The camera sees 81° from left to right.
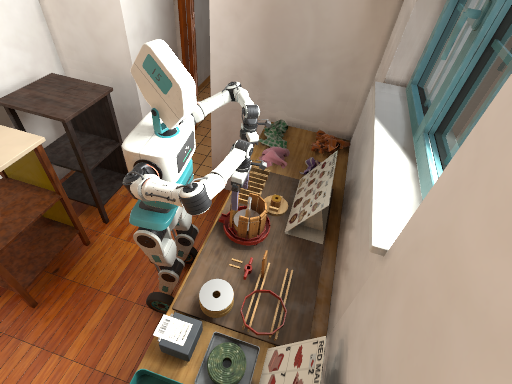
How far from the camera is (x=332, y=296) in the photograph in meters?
1.296

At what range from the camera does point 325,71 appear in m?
1.907

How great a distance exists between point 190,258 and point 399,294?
1.815 metres

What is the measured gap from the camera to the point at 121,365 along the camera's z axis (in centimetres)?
177.1

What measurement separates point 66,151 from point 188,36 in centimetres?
151.1

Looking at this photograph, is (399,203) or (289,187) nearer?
(399,203)

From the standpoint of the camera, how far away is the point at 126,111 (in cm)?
260.5

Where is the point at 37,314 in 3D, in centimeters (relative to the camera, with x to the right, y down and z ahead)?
(-140.1, 78.5, 193.0)

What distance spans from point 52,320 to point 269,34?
2.258 meters

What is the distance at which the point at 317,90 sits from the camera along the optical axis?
6.570ft

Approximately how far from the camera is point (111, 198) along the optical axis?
2.680 meters

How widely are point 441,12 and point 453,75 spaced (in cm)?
56.2

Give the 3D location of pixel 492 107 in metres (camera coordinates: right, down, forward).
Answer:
(0.367, -0.131, 0.468)

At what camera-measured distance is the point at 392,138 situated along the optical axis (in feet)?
3.737

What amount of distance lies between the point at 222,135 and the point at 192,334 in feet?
5.646

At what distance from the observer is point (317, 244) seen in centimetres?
145.7

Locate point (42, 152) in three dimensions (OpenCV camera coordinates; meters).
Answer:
(-1.206, -0.223, 1.700)

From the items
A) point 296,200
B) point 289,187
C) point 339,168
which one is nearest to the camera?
point 296,200

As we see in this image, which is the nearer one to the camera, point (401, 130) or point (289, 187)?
point (401, 130)

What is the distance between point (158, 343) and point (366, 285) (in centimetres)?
76.3

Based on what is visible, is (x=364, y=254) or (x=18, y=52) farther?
(x=18, y=52)

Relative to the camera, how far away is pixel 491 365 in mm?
330

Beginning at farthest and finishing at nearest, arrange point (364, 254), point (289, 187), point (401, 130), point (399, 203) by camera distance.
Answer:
point (289, 187) > point (401, 130) > point (364, 254) > point (399, 203)
